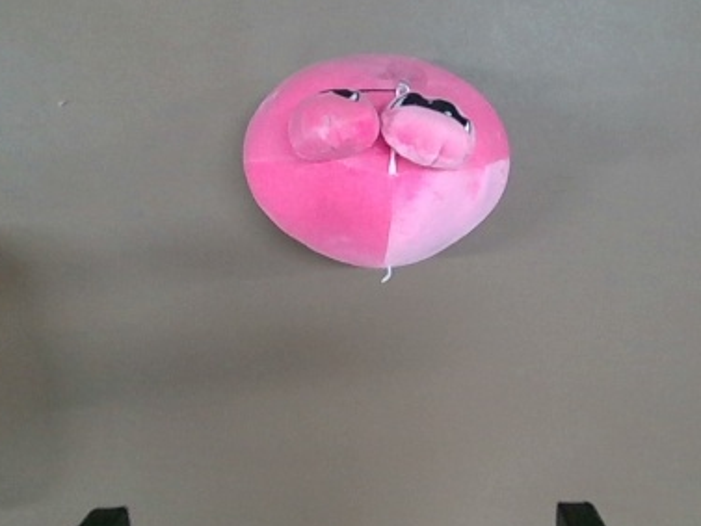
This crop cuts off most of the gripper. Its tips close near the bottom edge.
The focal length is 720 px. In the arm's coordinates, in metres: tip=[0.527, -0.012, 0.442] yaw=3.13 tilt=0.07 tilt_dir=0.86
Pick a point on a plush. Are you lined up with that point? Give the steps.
Plush: pixel (374, 153)
Spot straight below the gripper: (394, 259)
Offset right in the picture ≈ -0.010 m
Offset up in the picture ≈ 0.073 m
Picture right, in the arm's axes = (cos(yaw), sin(yaw)) = (cos(3.13), sin(3.13)) = (-1.000, 0.012)
Picture up, in the arm's axes = (-sin(yaw), cos(yaw)) = (-0.012, -1.000)
Move = offset right · picture right + offset up · picture up = -0.010 · (-1.000, 0.012) + 0.073 · (-0.012, -1.000) = (0.009, -0.073) m
Target = tip + move = (0.527, -0.012) + (0.009, -0.073) = (0.536, -0.085) m
Length of the move = √(0.009² + (-0.073)²) = 0.074 m
Lined up (within 0.02 m)? 0.074 ≥ 0.02, so no
